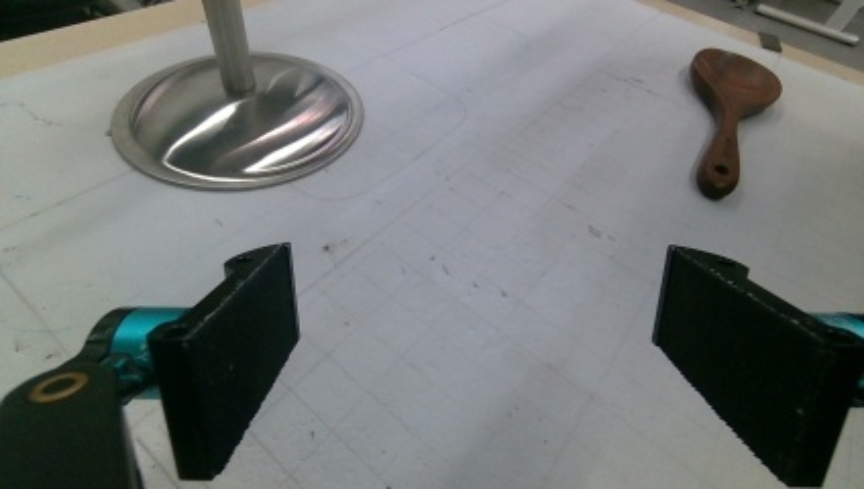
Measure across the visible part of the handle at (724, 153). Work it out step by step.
True size ≈ 2.4 cm
Edges: (704, 153), (738, 153)
Size in the image = 738 - 704 = 34 px
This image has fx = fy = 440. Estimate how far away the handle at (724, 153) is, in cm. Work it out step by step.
Depth = focal length · true size / size in the image = 440 · 2.4 / 34 = 31.1 cm
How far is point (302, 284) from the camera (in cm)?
20.3
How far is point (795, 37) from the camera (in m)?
2.265
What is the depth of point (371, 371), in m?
0.180
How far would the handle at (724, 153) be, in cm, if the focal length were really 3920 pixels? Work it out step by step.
Depth = focal length · true size / size in the image = 3920 · 2.4 / 34 = 276.7 cm
